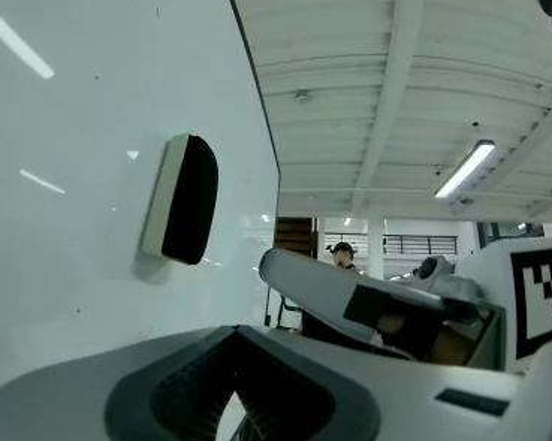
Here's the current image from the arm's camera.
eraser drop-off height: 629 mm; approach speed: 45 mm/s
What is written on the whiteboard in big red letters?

Nothing; the board has no red letters.

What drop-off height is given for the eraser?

The eraser's drop-off height is 629 mm.

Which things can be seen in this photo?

Whiteboard, eraser, gripper, person in a cap, ceiling light, railing, black-and-white marker

Estimate how far from the lens the eraser at (181, 199) is. In inches, please. Tell me briefly.

Roughly 6.6 inches from the viewpoint.

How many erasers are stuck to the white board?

One

